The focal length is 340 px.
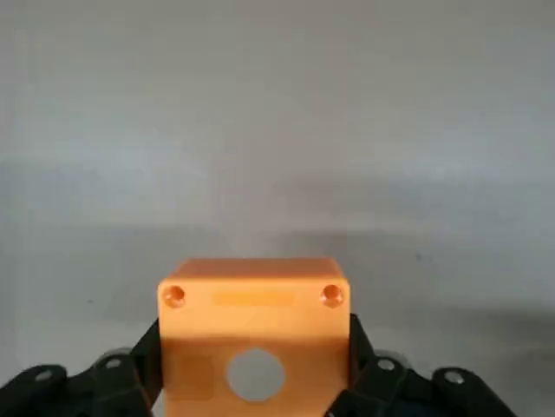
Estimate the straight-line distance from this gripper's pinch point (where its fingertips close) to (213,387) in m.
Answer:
0.039

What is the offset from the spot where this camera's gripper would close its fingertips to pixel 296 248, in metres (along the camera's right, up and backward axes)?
(0.023, 0.021, -0.136)

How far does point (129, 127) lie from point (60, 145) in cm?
6.0

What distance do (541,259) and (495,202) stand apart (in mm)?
69

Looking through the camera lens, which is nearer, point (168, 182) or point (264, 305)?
point (264, 305)

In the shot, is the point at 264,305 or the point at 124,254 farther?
the point at 124,254

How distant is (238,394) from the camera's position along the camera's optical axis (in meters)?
0.124

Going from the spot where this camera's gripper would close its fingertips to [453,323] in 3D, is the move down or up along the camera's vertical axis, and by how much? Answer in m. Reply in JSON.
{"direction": "down", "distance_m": 0.049}

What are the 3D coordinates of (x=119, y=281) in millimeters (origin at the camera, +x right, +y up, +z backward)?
(-138, -58, -289)

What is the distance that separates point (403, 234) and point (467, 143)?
3.75 inches

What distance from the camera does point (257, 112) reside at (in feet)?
0.918

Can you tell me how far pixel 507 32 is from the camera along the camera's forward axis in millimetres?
281

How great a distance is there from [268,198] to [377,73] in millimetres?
139

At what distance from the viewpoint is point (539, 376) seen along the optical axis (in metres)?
0.311

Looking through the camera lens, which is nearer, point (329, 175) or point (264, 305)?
point (264, 305)

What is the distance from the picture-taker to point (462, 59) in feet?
0.923

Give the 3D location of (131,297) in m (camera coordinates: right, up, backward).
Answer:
(-0.128, -0.073, -0.291)

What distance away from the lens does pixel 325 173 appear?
28.7 cm

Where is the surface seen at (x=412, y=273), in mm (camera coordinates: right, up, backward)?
(118, -53, -297)

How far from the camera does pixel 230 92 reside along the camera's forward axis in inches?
10.93

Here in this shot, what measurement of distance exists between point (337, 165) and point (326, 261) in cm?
15.2

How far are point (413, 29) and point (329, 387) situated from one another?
28.2 cm

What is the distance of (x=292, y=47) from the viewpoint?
0.276 m

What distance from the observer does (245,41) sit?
274mm

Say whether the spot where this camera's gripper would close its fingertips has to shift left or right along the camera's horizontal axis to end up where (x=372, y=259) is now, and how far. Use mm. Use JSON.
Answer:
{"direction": "right", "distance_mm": 90}
